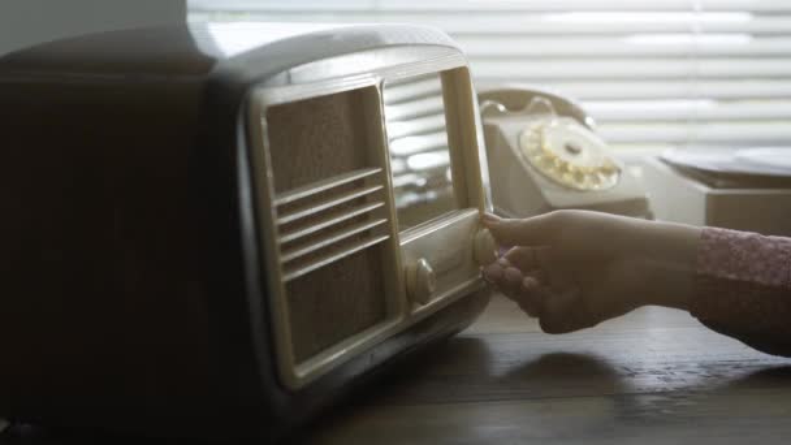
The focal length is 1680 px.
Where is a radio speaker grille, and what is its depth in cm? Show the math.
Location: (328, 217)
Edge pixels: (328, 95), (331, 345)
Size in the image = sqrt((331 - 328)^2 + (345 - 95)^2) = 250 px
Physical size ≈ 19.0 cm
Distance = focal length * physical size / size in the image = 1680 * 19.0 / 250 = 127.7 cm
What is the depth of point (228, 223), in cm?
114.9
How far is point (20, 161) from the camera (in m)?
1.202
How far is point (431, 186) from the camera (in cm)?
145.2
